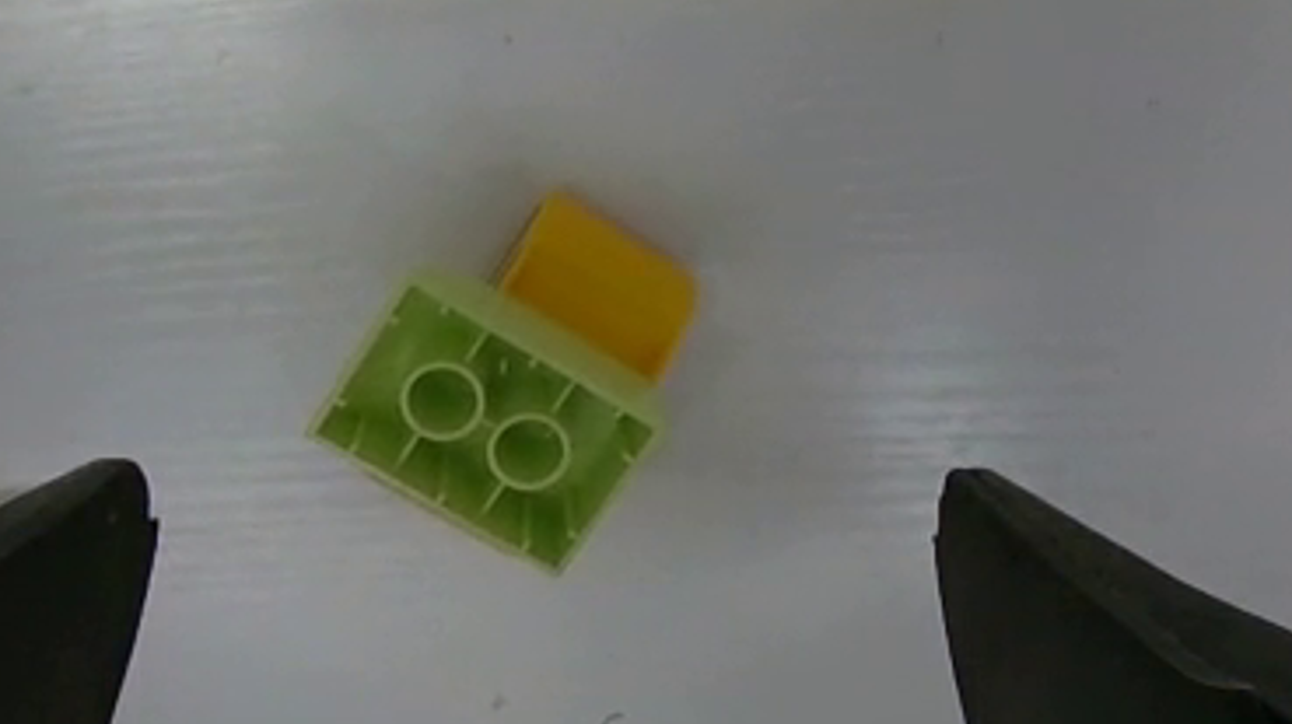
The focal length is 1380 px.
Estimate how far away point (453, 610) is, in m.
0.27
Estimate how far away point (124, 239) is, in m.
0.24
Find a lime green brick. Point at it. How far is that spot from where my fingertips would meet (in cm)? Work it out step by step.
Where the fingertips would meet: at (537, 499), depth ≈ 14.9 cm
Lime green brick: at (470, 403), depth ≈ 21.9 cm
Forward = object depth − fingertip depth = 21.9 − 14.9 = 7.0 cm
Right of the fingertips ≈ -1.3 cm
Down from the fingertips ≈ -0.6 cm
Straight-line distance = √(forward² + right² + down²) = √(7.0² + (-1.3)² + (-0.6)²) = 7.1 cm
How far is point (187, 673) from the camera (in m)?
0.27
